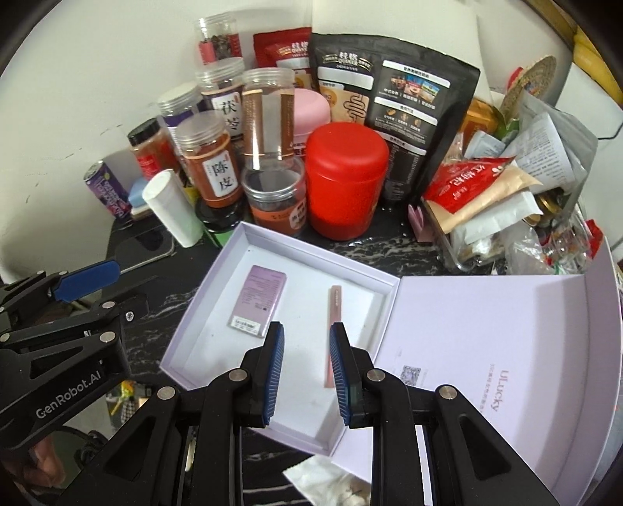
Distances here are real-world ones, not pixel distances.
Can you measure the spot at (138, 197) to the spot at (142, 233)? Roughly 7.0 cm
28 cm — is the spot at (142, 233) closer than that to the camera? No
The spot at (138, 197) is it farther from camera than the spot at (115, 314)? Yes
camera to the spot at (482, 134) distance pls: Roughly 30.0 cm
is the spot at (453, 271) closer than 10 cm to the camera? No
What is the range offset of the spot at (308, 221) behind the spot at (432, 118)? Roughly 15.2 cm
